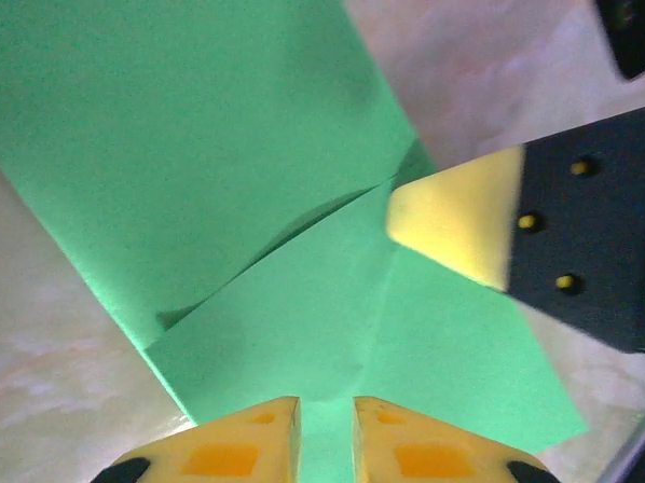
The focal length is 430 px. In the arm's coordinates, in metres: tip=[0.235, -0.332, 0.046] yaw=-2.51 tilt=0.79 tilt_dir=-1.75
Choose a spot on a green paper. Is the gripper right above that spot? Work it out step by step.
Green paper: at (172, 135)
Where the gripper would land: (261, 361)
Offset right in the picture ~ -0.026 m
Offset up in the picture ~ 0.060 m
Picture right, in the arm's axes = (cos(yaw), sin(yaw)) = (cos(-2.51), sin(-2.51)) = (-0.807, -0.590)
Picture up, in the arm's axes = (-sin(yaw), cos(yaw)) = (0.590, -0.807)
Move = offset right * picture right + offset up * picture up = -0.026 * (-0.807, -0.590) + 0.060 * (0.590, -0.807) = (0.056, -0.033) m
Goal = tip + move = (0.235, -0.332) + (0.056, -0.033) = (0.291, -0.365) m
Length of the move = sqrt(0.056**2 + (-0.033)**2) = 0.065 m
Lined up (within 0.02 m)? 0.065 >= 0.02, so no
